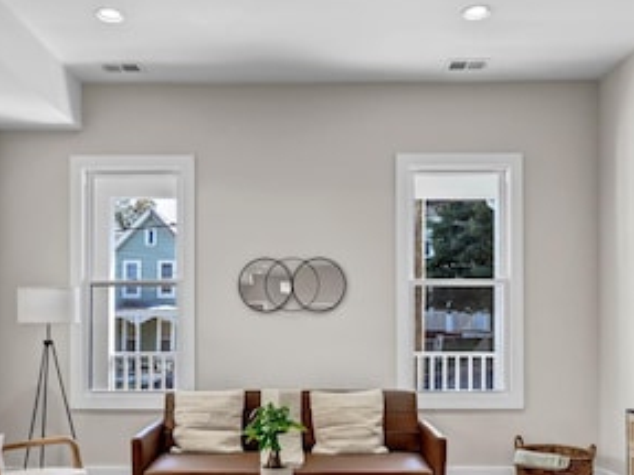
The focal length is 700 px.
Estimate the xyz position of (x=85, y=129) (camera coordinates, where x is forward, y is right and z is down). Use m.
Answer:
(5.45, -1.79, -0.82)

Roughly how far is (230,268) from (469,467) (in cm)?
237

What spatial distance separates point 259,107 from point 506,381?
2.83 m

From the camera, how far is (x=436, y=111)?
217 inches

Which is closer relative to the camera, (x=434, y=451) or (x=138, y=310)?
(x=434, y=451)

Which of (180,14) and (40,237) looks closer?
(180,14)

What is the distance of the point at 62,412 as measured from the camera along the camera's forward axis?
522 centimetres

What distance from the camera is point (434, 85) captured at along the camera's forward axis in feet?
18.1

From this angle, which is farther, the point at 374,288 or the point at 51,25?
the point at 374,288

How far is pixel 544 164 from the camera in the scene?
5.48m

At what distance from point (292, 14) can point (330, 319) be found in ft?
7.24

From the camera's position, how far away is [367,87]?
552cm

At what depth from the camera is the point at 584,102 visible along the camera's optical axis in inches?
218

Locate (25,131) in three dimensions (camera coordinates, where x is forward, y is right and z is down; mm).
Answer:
(5474, -2263, -807)

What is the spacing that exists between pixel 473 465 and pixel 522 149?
2.44m

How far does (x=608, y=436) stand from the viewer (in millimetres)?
5108

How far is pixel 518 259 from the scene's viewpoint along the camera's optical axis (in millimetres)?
5374

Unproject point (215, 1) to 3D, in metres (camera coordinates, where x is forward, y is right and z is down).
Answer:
(4.10, -0.58, -1.31)

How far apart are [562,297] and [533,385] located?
0.71 m

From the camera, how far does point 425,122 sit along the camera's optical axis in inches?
217

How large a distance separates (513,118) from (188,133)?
248 cm
